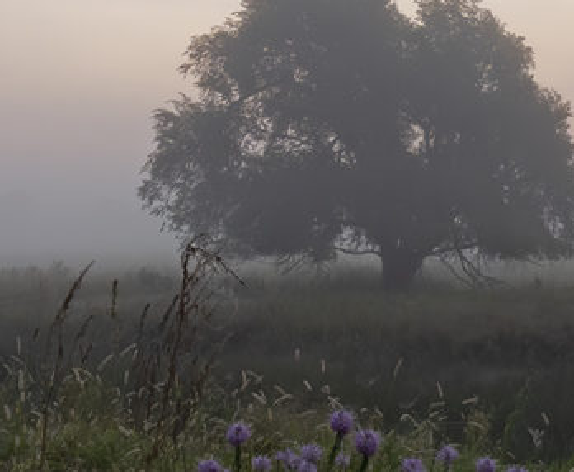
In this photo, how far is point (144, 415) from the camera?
4.73m

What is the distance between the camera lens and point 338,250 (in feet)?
82.6

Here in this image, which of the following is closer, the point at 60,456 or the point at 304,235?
the point at 60,456

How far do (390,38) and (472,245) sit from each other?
19.2 feet

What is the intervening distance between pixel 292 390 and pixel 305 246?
12.2m

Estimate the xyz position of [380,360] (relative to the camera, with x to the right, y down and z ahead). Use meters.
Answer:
(1.40, 1.89, 14.14)

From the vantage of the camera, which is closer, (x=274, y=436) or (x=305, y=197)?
(x=274, y=436)

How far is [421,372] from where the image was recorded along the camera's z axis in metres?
13.4

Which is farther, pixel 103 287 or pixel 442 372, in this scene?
pixel 103 287

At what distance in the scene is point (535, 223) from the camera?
2438 cm

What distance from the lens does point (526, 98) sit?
24858 millimetres

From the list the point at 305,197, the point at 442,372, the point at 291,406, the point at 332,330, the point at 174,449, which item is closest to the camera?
the point at 174,449

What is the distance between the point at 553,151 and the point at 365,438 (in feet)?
76.2

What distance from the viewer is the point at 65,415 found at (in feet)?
19.9

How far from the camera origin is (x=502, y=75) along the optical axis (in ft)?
81.7

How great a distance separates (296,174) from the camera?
2382 centimetres

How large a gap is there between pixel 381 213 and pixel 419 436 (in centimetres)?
1726

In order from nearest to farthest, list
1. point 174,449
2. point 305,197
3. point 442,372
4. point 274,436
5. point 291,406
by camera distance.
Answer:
point 174,449 < point 274,436 < point 291,406 < point 442,372 < point 305,197

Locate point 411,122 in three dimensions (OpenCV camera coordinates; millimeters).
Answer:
(3239, -2959, 24843)

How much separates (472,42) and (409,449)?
20.7 m

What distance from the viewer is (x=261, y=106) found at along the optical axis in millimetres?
24581

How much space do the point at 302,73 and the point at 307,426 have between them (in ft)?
61.4

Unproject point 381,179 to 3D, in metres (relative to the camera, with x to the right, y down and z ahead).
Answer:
(2.36, -1.43, 23.70)
